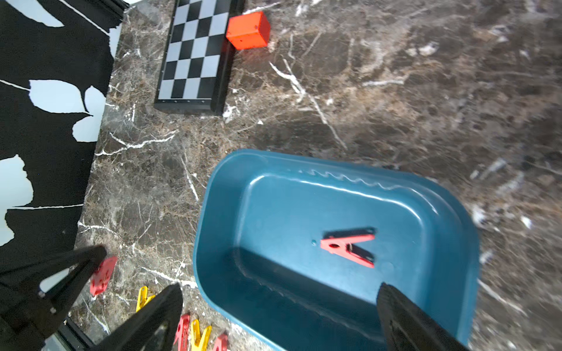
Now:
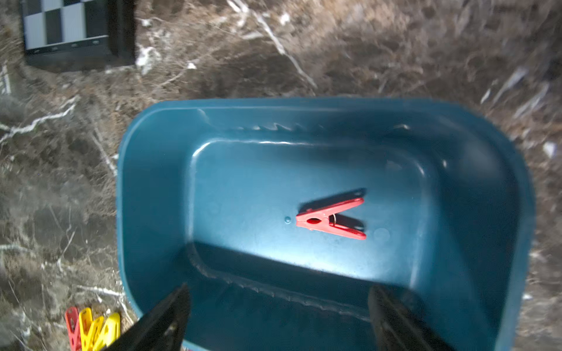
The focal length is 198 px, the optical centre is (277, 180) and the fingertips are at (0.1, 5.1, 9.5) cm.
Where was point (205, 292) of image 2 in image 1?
[242, 288]
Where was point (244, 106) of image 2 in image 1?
[294, 160]
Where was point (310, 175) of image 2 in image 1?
[335, 211]
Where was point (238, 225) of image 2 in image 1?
[274, 240]
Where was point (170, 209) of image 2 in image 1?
[228, 219]
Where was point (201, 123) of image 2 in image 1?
[262, 164]
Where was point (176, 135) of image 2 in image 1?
[245, 169]
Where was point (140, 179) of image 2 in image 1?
[217, 196]
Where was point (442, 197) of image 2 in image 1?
[435, 245]
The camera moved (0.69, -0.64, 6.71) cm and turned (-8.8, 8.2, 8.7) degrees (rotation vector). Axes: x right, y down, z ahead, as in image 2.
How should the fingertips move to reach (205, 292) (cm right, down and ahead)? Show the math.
Same point in image 1: (242, 288)
Lens distortion: small, but non-square pixels can throw off triangulation
Depth by eye ≈ 19.1 cm
Right of the camera ≈ -7.0 cm
Down from the camera ≈ 10.2 cm
Offset = (right, down, depth) − fingertips = (-7.0, 10.2, 19.1) − (0.1, 5.1, 9.5) = (-7.1, 5.1, 9.6) cm
Between the fingers? no
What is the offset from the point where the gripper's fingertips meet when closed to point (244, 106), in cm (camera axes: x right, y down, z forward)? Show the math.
Same point in image 1: (294, 160)
Lens distortion: small, but non-square pixels can throw off triangulation
Depth by eye ≈ 11.7 cm
Right of the camera ≈ -2.0 cm
Down from the camera ≈ -4.1 cm
Offset = (right, down, depth) − fingertips = (-2.0, -4.1, 11.7) − (0.1, 5.1, 9.5) = (-2.1, -9.2, 2.2) cm
Between the fingers? no
